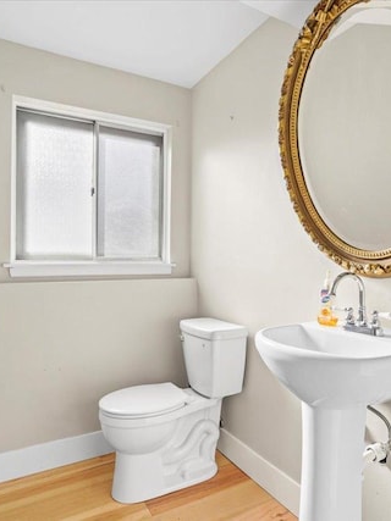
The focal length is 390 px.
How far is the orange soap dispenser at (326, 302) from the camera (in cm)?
148.2
